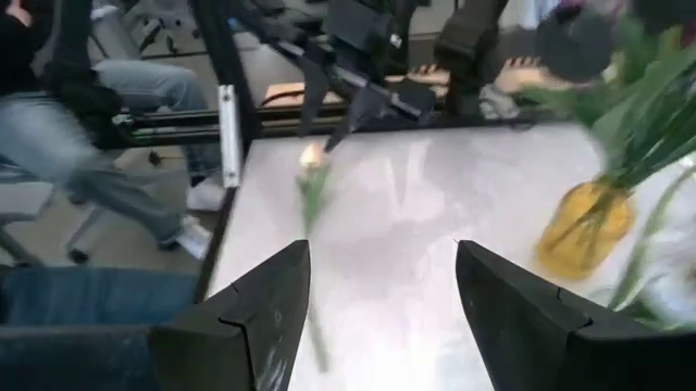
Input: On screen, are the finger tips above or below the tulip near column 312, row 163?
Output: below
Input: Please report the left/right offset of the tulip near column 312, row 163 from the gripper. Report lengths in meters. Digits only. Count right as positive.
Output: -0.072
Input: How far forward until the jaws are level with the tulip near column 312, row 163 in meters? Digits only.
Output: 0.416
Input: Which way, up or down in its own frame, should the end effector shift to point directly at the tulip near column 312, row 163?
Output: down
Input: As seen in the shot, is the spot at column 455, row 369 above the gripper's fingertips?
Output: no
